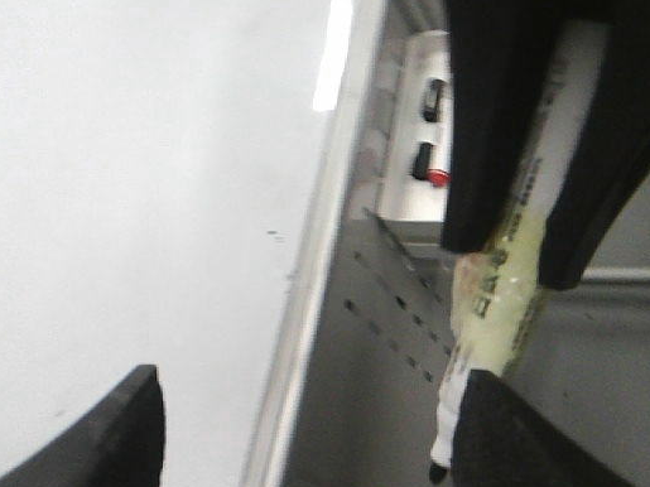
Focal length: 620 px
the spot at pixel (x=371, y=254) depth (from camera) - 503 mm
the spot at pixel (x=544, y=228)-the spot at pixel (x=5, y=173) closer to camera - the spot at pixel (x=544, y=228)
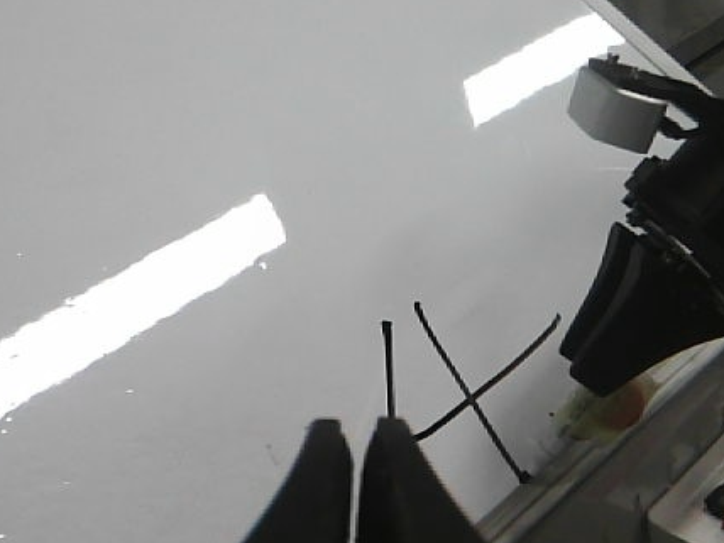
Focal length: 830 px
the spot at pixel (x=19, y=301) depth (from camera) - 416 mm
the spot at pixel (x=65, y=183)-the spot at pixel (x=307, y=516) closer to camera - the spot at pixel (x=307, y=516)
